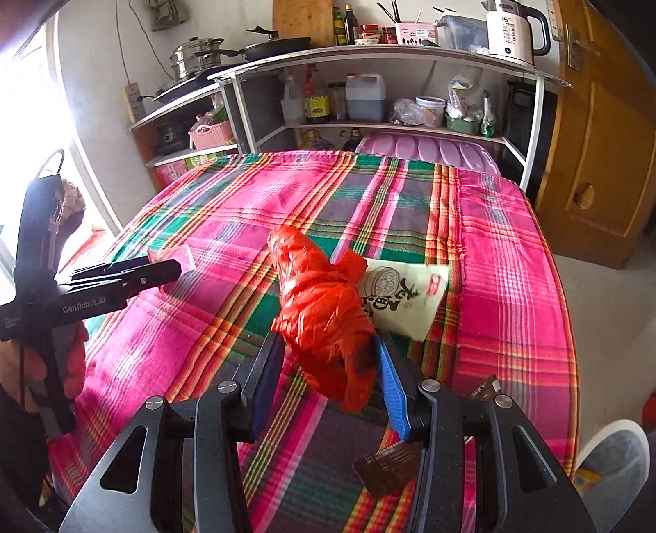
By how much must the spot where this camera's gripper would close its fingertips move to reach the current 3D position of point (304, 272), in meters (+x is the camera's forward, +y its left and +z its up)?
(0.009, 0.013, 0.038)

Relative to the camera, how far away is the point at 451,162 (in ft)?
2.411

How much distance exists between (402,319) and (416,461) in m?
0.082

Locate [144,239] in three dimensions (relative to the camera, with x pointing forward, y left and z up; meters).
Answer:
(0.283, 0.255, 0.051)

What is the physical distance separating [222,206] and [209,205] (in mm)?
27

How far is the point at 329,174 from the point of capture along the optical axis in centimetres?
31.9

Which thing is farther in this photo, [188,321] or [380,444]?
[188,321]

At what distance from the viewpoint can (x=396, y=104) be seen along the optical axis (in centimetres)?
82.8

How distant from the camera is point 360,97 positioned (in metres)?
0.832

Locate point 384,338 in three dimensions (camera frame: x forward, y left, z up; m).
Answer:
(0.110, -0.026, -0.028)

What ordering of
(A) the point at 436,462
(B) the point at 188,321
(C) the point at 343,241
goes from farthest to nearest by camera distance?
(C) the point at 343,241
(B) the point at 188,321
(A) the point at 436,462

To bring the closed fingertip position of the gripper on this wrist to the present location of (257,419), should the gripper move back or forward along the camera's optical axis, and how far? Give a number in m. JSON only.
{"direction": "back", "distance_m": 0.060}

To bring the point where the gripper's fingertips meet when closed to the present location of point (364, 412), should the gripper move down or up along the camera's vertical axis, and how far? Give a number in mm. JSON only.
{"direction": "down", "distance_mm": 39}

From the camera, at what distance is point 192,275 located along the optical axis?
0.218 metres

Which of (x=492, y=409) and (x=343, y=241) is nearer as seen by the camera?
(x=492, y=409)

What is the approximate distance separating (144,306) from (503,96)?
1.320 meters

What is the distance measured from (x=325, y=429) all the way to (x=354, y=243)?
15.0 cm

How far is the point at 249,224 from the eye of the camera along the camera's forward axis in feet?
0.850

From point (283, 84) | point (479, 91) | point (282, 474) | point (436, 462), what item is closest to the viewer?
point (436, 462)

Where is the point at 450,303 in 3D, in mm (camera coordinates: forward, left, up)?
(161, -87, -19)

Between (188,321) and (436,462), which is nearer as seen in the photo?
(436,462)

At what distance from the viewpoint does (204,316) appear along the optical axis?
0.184 metres

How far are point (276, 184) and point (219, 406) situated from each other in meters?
0.304

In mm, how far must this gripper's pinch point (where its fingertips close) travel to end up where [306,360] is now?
20

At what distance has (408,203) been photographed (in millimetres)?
246

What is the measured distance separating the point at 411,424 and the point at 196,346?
0.158 m

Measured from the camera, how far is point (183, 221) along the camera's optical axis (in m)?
0.293
